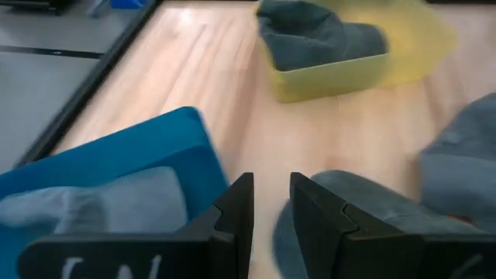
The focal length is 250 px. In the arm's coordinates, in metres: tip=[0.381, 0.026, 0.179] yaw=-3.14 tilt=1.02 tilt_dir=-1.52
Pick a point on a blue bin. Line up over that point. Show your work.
Blue bin: at (166, 142)
Where the gripper would land: (276, 274)
Error right in the image ≈ -0.133 m
Error up in the image ≈ 0.148 m
Image right, in the arm's axes = (cos(yaw), sin(yaw)) = (cos(-3.14), sin(-3.14)) = (-1.000, -0.002)
Image up, in the arm's axes = (-sin(yaw), cos(yaw)) = (0.002, -1.000)
Move = error right · image right + error up · image up = -0.133 · (-1.000, -0.002) + 0.148 · (0.002, -1.000) = (0.133, -0.148) m
New position = tip + move = (0.381, 0.026) + (0.133, -0.148) = (0.514, -0.122) m
Distance to move = √(0.133² + (-0.148)²) = 0.199 m
Already lined up (within 0.02 m)? 0.199 ≥ 0.02, so no
